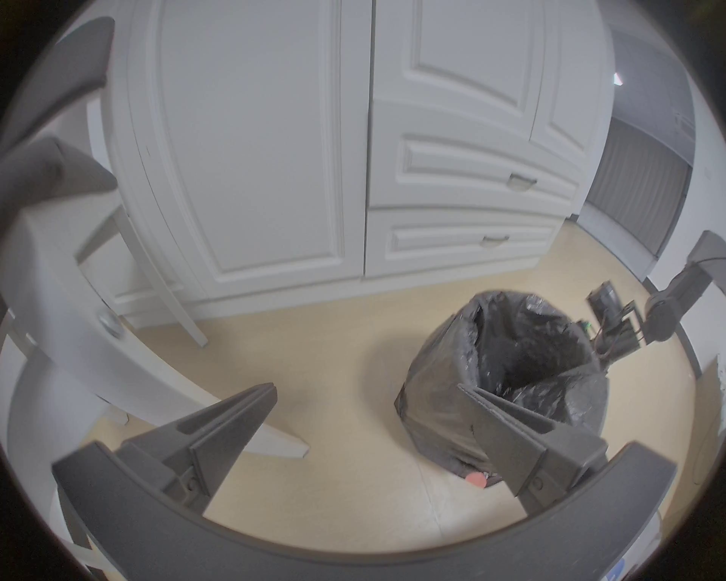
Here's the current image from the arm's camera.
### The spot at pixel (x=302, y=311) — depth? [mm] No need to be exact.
514 millimeters

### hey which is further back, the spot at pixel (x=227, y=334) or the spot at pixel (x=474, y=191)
The spot at pixel (x=227, y=334)

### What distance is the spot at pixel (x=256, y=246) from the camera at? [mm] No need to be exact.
368 millimeters

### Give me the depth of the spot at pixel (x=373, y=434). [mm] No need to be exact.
314 millimeters

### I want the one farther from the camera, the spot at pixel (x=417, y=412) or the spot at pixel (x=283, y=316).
The spot at pixel (x=283, y=316)

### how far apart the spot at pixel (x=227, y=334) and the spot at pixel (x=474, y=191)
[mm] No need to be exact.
702 millimeters

